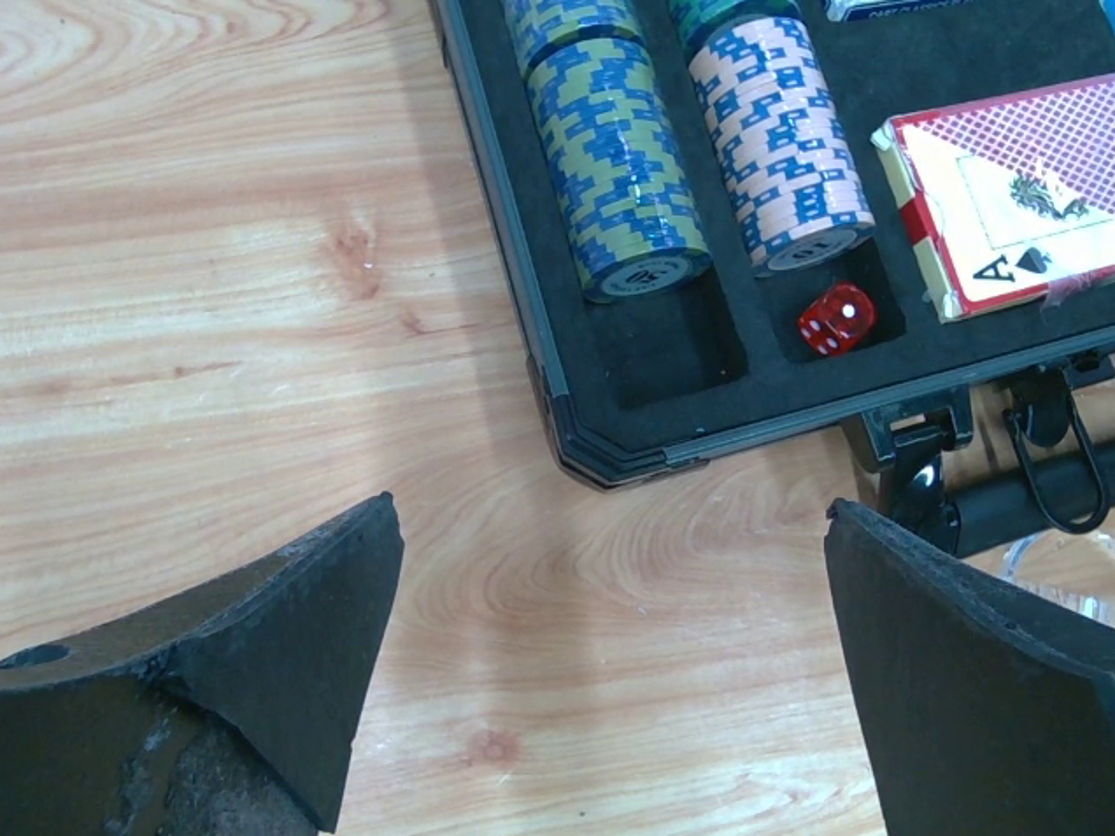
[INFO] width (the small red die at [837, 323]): 23 mm
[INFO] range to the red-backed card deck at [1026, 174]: 236 mm
